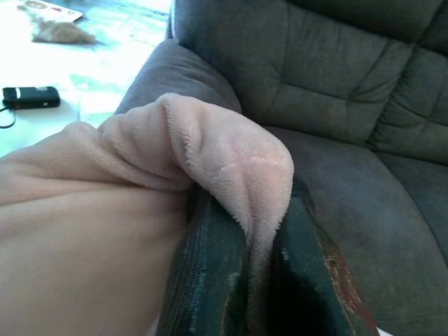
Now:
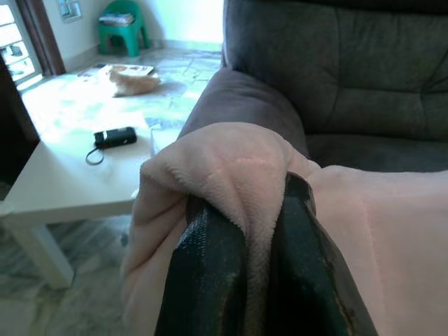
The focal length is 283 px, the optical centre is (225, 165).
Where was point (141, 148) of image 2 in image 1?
[64, 114]
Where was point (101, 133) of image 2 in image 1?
[13, 89]
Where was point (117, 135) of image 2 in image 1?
[35, 95]
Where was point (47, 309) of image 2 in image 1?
out of view
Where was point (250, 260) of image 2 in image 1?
on the gripper
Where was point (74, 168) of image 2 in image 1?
out of view
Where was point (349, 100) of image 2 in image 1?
[287, 96]
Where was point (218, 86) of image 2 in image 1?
[161, 61]
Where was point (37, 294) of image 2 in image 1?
out of view
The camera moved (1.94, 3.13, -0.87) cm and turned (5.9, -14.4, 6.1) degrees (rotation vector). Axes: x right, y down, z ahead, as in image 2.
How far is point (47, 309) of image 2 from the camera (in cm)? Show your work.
Same point in image 1: out of view, so can't triangulate
Depth ≈ 81.9 cm
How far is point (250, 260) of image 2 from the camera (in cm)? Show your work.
Same point in image 1: it moves with the camera, so can't triangulate
Depth ≈ 6.2 cm
